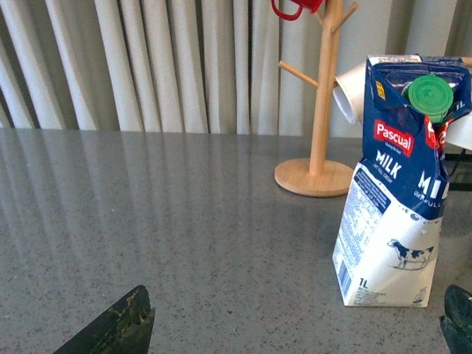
### Tap the green cap near (x=431, y=94) on its left side, camera view. Does the green cap near (x=431, y=94) end up farther or closer, relative to the wooden mug tree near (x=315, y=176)?
farther

### Project the centers of the green cap near (x=431, y=94) and the wooden mug tree onto the image's horizontal axis. Which end of the resulting interval, right or left, comes from the green cap near (x=431, y=94)?
right

### For an observer way out past the green cap near (x=431, y=94) and the wooden mug tree, facing the camera, which would be the background object, the green cap near (x=431, y=94) or the wooden mug tree?
the green cap

